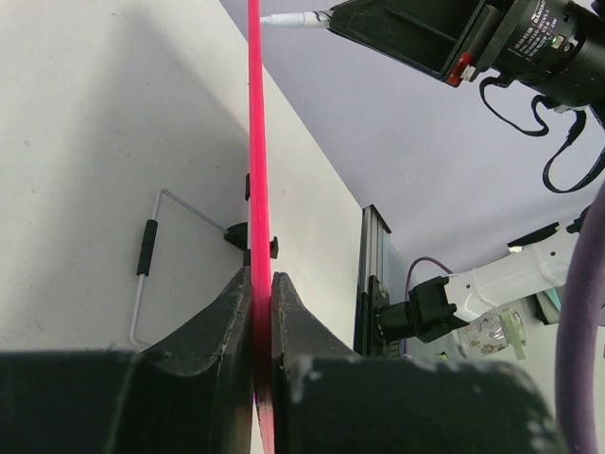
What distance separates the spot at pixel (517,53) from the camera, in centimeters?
27.8 cm, roughly.
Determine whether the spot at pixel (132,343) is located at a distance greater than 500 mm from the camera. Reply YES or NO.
NO
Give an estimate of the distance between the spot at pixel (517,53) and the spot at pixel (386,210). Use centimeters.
68.4 cm or so.
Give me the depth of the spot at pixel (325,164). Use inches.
31.6 in, roughly.
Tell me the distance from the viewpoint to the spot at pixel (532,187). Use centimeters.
It's about 87.7 cm away.
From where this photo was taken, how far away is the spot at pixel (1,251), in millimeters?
Looks like 253 mm.
